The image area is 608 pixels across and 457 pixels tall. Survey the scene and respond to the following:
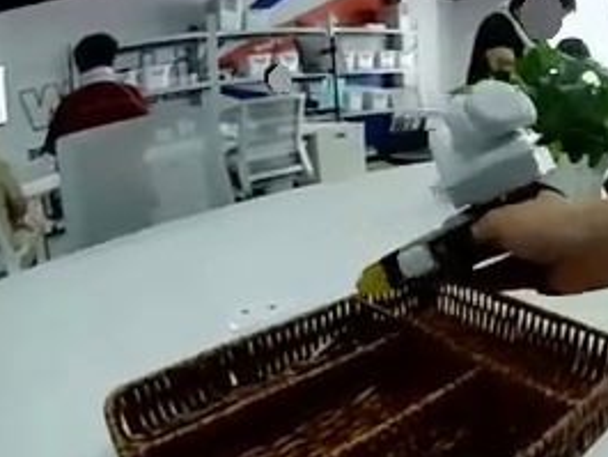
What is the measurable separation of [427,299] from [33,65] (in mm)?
4633

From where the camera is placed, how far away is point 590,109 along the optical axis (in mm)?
647

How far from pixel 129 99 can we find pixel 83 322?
5.274 ft

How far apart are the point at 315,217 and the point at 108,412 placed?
675mm

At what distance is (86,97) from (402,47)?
3.732 meters

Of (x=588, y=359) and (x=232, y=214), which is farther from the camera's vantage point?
(x=232, y=214)

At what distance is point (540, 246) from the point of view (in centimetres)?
27.3

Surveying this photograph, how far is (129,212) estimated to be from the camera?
1159mm

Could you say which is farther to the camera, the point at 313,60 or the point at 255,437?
the point at 313,60

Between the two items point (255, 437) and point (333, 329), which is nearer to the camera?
point (255, 437)

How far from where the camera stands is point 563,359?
36.1 centimetres

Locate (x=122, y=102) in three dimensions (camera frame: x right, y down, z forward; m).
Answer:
(-0.803, -0.545, 1.959)

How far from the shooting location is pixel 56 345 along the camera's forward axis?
0.557 meters

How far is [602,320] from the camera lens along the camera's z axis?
432 millimetres

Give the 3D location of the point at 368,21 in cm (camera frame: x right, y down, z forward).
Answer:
(55.6, -212.3, 465.3)

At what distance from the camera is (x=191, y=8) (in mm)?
4273

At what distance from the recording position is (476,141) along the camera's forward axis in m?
0.289
